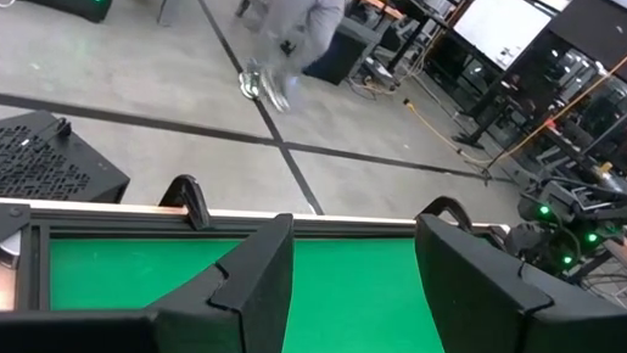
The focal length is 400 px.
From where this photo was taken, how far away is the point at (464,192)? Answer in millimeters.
3411 mm
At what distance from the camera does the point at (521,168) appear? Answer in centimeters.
480.7 cm
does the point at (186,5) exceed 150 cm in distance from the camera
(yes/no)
Yes
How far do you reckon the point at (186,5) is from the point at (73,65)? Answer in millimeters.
1519 mm
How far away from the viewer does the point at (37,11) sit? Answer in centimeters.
205.0 cm
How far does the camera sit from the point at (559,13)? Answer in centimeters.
419.8 cm
